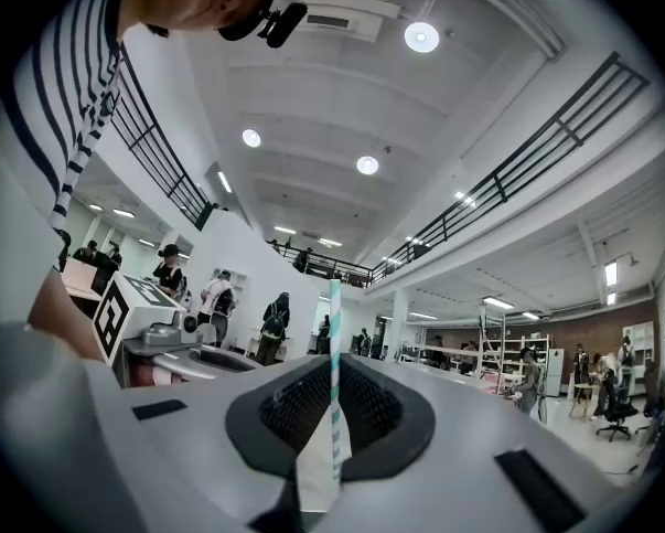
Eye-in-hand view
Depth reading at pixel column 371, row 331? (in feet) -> 21.2 feet
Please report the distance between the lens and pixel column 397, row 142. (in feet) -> 12.5 feet
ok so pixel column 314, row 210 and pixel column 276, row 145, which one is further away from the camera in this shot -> pixel column 314, row 210
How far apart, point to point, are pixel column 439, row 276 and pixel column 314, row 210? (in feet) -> 19.7 feet
